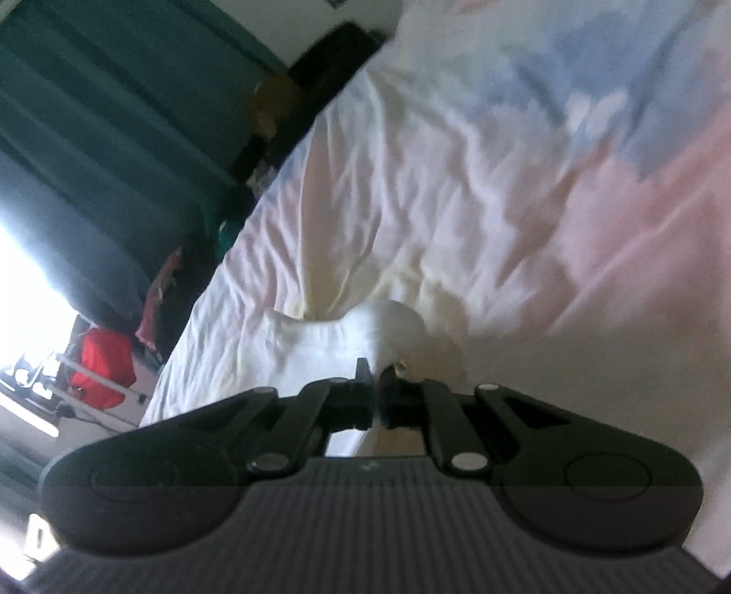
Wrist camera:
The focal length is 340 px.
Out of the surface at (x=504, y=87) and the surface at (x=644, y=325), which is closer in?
The surface at (x=644, y=325)
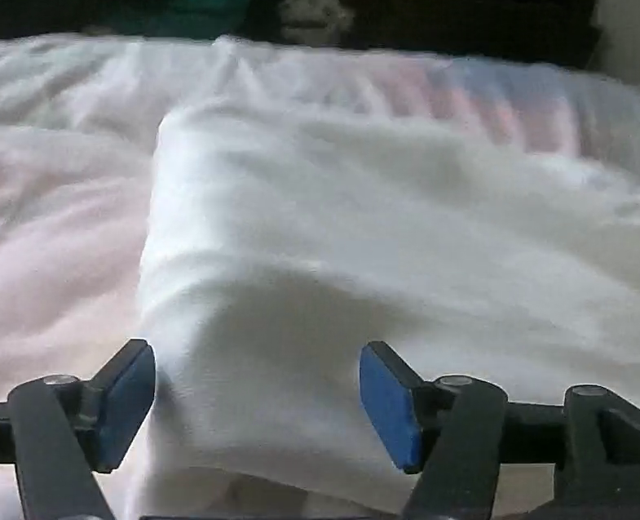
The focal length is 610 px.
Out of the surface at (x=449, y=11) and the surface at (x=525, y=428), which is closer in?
The surface at (x=525, y=428)
